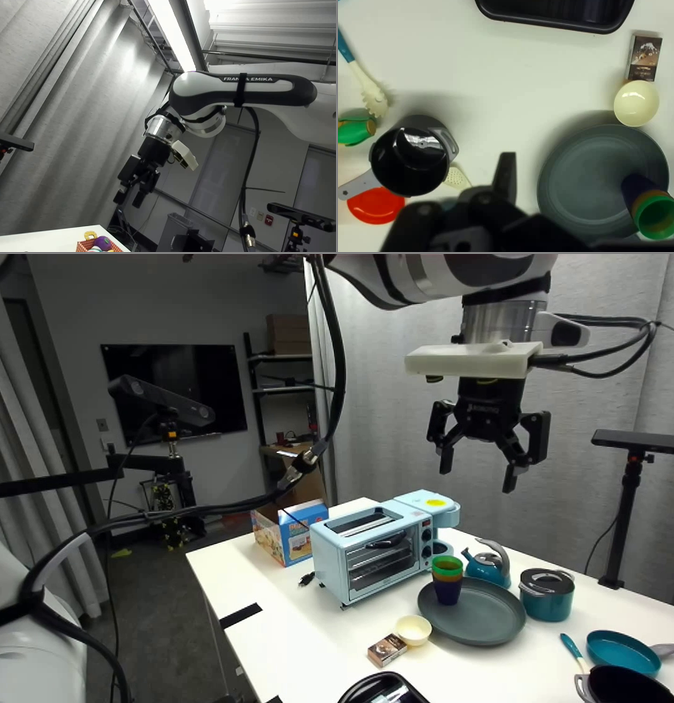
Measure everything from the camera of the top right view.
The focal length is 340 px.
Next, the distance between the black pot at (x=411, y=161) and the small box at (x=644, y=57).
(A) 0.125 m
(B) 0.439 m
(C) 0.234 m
B
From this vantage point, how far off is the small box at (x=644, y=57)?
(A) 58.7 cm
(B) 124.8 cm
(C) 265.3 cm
A
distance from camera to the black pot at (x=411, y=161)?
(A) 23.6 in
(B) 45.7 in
A
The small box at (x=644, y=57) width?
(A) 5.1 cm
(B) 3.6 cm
A
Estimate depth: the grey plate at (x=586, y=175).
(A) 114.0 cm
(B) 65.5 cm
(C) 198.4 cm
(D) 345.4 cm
B
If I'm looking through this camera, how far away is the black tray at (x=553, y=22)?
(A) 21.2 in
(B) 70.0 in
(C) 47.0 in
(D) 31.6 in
A
